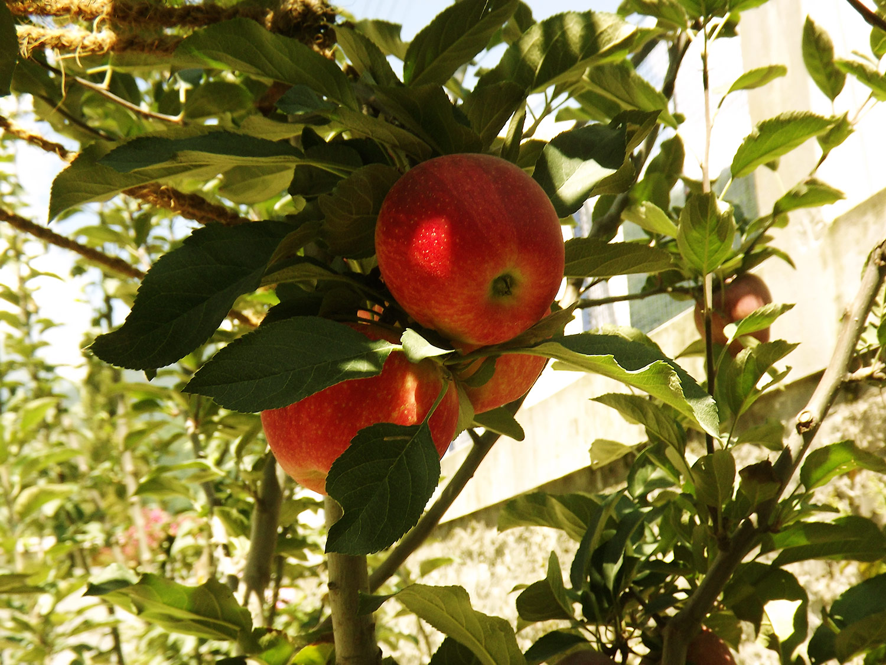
From the lens, the spot at <567, 163> is about 0.431 m away.
From the lens, the green leaf seen at <287, 363> is about 0.361 m away.
The 3D distance between the red apple seen at <359, 411> and the green leaf seen at <287, 363> comes to 0.058 m.
The photo places the red apple seen at <359, 411> at a depth of 0.411 m.
The spot at <362, 202> lies at roughly 0.404 m from the camera.
In camera coordinates, the spot at <196, 263> has a depth of 0.380 m.
